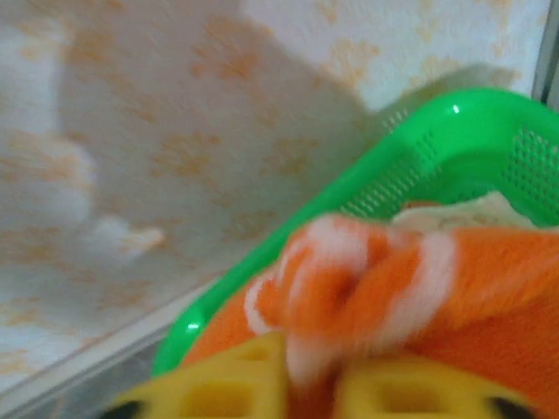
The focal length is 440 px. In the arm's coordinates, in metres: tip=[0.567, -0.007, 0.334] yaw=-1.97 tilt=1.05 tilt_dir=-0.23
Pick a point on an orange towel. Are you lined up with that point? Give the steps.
Orange towel: pixel (552, 314)
Spot straight below the gripper: (314, 351)
Gap right in the image ≈ 0.048 m
Gap up in the image ≈ 0.003 m
Image right, in the arm's axes = (cos(yaw), sin(yaw)) = (cos(-1.97), sin(-1.97)) = (-0.389, -0.921)
Image up, in the arm's axes = (-sin(yaw), cos(yaw)) = (0.921, -0.389)
Move = gap right × image right + gap up × image up = 0.048 × (-0.389, -0.921) + 0.003 × (0.921, -0.389) = (-0.016, -0.045) m
Goal = tip + move = (0.567, -0.007) + (-0.016, -0.045) = (0.551, -0.052) m
Distance to move = √((-0.016)² + (-0.045)²) = 0.048 m
Lined up (within 0.02 m)? 0.048 ≥ 0.02, so no
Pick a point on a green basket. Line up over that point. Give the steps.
Green basket: pixel (473, 142)
Spot straight below the gripper: (314, 351)
Gap right in the image ≈ 0.077 m
Gap up in the image ≈ 0.228 m
Image right, in the arm's axes = (cos(yaw), sin(yaw)) = (cos(-1.97), sin(-1.97)) = (-0.389, -0.921)
Image up, in the arm's axes = (-sin(yaw), cos(yaw)) = (0.921, -0.389)
Move = gap right × image right + gap up × image up = 0.077 × (-0.389, -0.921) + 0.228 × (0.921, -0.389) = (0.180, -0.160) m
Goal = tip + move = (0.567, -0.007) + (0.180, -0.160) = (0.747, -0.167) m
Distance to move = √(0.180² + (-0.160)²) = 0.241 m
Lined up before the move (within 0.02 m)? 0.241 ≥ 0.02, so no
